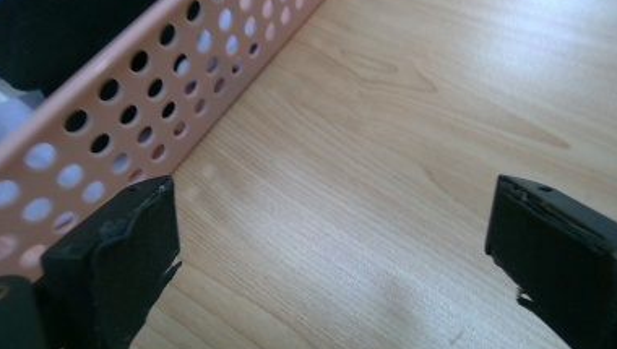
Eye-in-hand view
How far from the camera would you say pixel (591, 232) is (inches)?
2.6 inches.

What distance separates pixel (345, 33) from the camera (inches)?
8.7 inches.

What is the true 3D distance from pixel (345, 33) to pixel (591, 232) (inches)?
7.4 inches.

